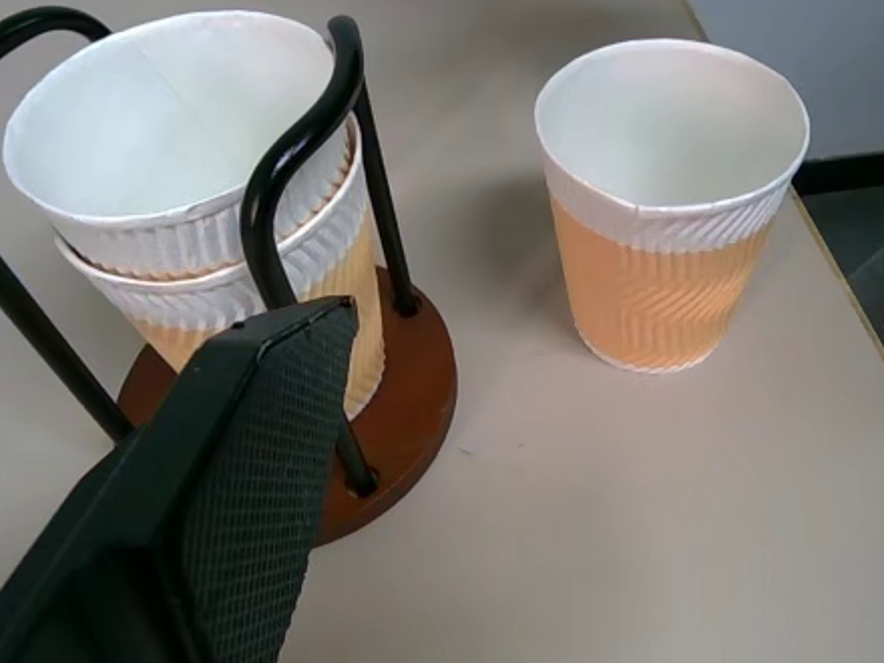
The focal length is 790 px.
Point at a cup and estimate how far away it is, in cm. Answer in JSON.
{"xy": [676, 139], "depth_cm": 25.5}
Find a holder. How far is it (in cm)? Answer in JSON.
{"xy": [388, 445], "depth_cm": 22.5}
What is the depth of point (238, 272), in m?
0.161
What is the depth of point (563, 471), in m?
0.232
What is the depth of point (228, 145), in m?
0.205
